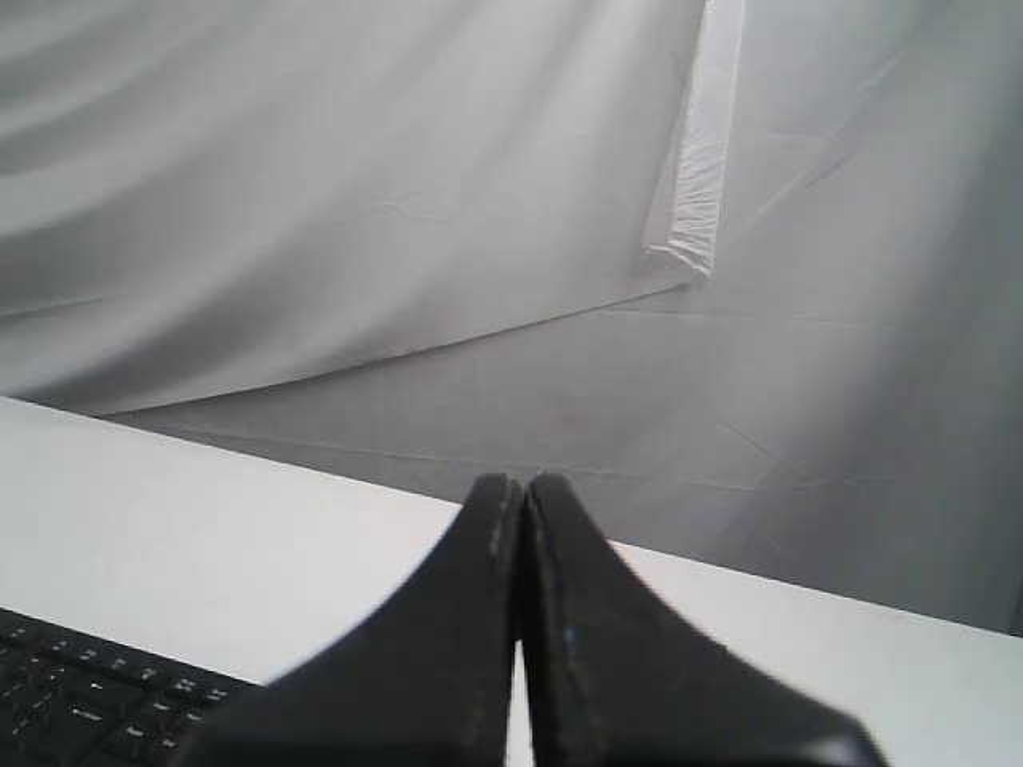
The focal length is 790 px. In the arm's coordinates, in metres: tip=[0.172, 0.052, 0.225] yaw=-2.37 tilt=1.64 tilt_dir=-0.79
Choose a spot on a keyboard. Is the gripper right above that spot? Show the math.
Keyboard: at (82, 705)
Going straight down, the gripper lands: below the image
Gap right in the image ≈ -0.184 m
Gap up in the image ≈ 0.224 m
Image right, in the arm's axes = (cos(yaw), sin(yaw)) = (cos(-2.37), sin(-2.37)) = (-0.717, -0.697)
Image up, in the arm's axes = (-sin(yaw), cos(yaw)) = (0.697, -0.717)
Move = gap right × image right + gap up × image up = -0.184 × (-0.717, -0.697) + 0.224 × (0.697, -0.717) = (0.288, -0.032) m
Target = tip + move = (0.172, 0.052) + (0.288, -0.032) = (0.460, 0.020) m
Length of the move = √(0.288² + (-0.032)²) = 0.290 m
Lined up (within 0.02 m)? 0.290 ≥ 0.02, so no
